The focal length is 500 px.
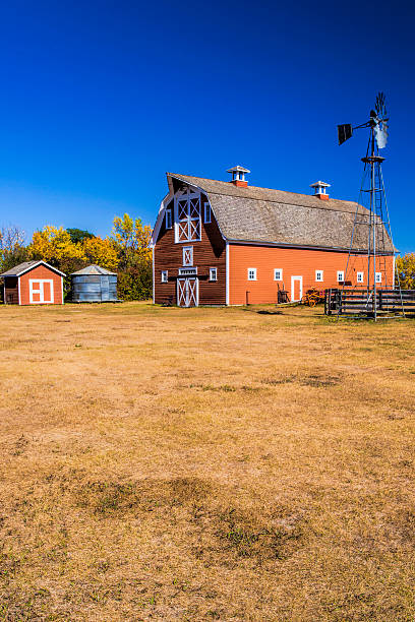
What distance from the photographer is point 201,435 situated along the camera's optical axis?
5.58 m

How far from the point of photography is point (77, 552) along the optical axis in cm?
325

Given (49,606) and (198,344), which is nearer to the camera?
(49,606)

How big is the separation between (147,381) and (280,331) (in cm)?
957

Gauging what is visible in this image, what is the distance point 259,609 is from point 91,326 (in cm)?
1828

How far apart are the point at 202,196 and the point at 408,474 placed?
32010 mm

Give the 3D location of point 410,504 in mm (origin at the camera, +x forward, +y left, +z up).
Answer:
(3906, -1599, -1527)

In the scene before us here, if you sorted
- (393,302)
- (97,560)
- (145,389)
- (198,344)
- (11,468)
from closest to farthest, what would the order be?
(97,560), (11,468), (145,389), (198,344), (393,302)

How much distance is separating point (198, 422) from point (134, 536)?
2.67 meters

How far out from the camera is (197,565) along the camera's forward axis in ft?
10.1

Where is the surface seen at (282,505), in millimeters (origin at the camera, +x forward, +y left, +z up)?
(3896, -588, -1531)

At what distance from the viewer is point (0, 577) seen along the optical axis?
116 inches

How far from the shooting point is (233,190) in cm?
3803

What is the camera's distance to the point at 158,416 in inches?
251

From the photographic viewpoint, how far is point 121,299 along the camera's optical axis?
51406mm

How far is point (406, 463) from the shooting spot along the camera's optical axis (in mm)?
4730

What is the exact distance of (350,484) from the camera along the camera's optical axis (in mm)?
4289

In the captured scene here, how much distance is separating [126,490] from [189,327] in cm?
1506

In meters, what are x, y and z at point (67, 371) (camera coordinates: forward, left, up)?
(9.60, 2.71, -1.17)

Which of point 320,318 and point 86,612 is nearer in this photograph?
point 86,612

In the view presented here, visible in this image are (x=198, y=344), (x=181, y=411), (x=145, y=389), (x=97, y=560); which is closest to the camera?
(x=97, y=560)

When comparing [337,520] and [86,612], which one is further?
[337,520]

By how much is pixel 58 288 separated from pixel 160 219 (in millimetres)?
15408
